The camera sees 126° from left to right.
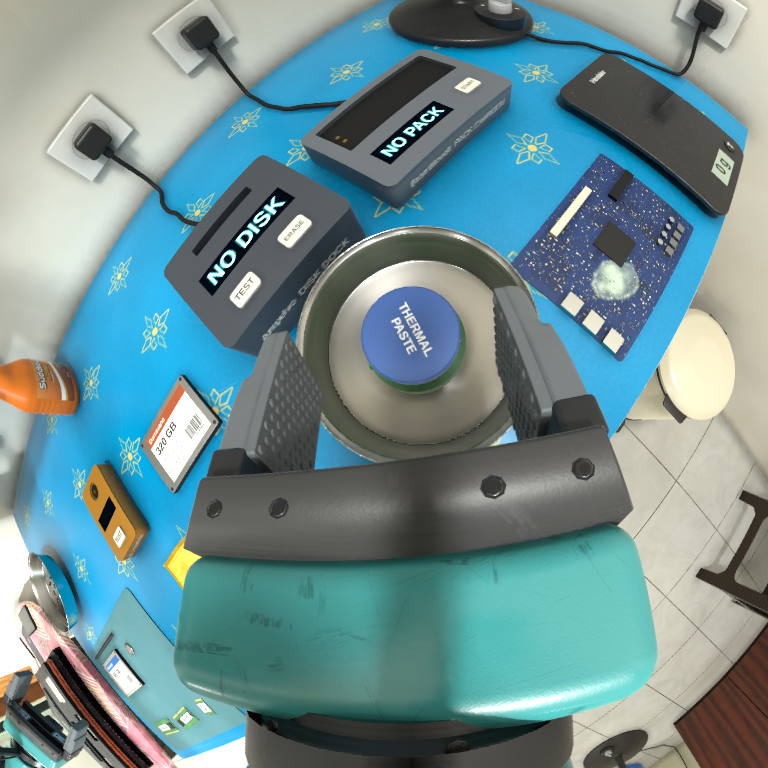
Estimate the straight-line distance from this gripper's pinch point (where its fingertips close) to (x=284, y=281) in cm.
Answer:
13.9

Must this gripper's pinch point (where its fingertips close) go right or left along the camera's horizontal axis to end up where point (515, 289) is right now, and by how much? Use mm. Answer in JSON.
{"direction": "right", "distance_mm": 38}

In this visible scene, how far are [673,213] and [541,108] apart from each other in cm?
17.5

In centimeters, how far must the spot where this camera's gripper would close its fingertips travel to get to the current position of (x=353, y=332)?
11.5

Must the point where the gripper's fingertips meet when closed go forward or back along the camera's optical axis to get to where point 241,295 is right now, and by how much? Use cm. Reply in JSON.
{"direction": "forward", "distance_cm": 10.5}

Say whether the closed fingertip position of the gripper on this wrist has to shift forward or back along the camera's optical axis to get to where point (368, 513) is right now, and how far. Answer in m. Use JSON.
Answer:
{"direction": "back", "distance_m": 0.068}

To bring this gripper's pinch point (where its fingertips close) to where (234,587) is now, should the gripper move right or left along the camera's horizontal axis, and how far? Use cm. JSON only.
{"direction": "left", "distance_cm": 3.5}

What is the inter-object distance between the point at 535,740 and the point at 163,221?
0.505 m

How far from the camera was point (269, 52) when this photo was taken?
322mm

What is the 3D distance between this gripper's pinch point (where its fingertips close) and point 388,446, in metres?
0.102

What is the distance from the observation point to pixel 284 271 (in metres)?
0.233

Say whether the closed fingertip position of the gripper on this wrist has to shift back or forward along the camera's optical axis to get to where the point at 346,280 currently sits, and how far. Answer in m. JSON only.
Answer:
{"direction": "forward", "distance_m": 0.101}

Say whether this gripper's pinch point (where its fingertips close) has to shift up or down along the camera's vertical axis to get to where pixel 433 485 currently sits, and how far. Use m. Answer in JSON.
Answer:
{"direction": "down", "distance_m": 0.033}

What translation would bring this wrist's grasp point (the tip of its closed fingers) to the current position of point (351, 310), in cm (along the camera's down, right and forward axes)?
(-3.8, -2.8, 11.1)

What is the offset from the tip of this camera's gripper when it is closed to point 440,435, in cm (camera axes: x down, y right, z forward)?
(4.7, 3.1, 9.1)

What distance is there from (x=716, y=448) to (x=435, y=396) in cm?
126.4

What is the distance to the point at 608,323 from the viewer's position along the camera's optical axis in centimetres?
23.7

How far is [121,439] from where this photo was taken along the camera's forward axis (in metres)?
0.325

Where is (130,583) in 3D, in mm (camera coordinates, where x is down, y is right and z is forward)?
(253, -321, 310)

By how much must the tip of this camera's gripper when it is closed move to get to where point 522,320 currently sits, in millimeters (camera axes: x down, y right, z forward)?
(-5, 35, -35)
